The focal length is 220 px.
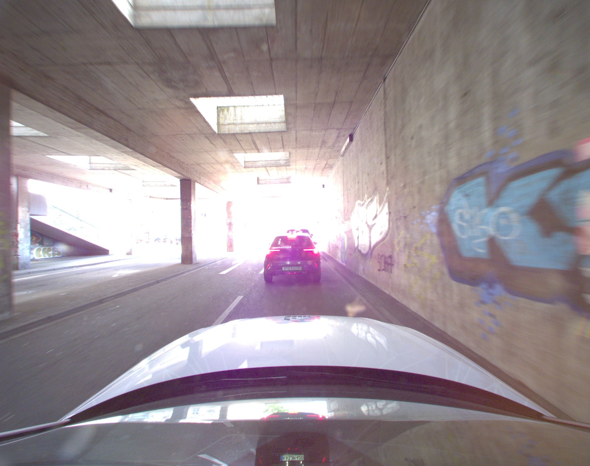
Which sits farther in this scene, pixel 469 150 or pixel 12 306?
pixel 12 306

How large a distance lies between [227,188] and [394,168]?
43.3 ft

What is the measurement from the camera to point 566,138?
1.68 m

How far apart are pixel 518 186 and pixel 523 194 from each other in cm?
10

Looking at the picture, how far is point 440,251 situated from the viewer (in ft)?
10.5

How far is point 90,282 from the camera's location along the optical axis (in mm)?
7395

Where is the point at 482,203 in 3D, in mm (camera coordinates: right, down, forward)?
(2047, -305, 2458)

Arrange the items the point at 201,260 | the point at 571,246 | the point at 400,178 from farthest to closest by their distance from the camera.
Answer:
the point at 201,260 → the point at 400,178 → the point at 571,246

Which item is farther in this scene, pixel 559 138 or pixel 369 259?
pixel 369 259

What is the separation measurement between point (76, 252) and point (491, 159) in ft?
78.4

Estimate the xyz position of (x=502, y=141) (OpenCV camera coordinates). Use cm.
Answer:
(203, -89, 221)

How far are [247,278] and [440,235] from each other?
5968mm

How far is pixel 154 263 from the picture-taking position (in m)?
12.2

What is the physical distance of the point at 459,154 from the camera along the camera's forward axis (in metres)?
2.78

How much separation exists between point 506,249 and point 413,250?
1.75 meters

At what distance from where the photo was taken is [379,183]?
213 inches

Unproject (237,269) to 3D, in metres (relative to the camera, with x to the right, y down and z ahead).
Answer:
(-2.64, 1.60, 9.52)

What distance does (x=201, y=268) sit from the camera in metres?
9.84

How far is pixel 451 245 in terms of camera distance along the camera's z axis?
116 inches

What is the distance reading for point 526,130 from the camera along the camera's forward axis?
1.97 m

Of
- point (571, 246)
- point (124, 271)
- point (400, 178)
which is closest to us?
point (571, 246)

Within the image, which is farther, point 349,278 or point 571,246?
point 349,278

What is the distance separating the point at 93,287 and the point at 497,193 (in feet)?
29.5
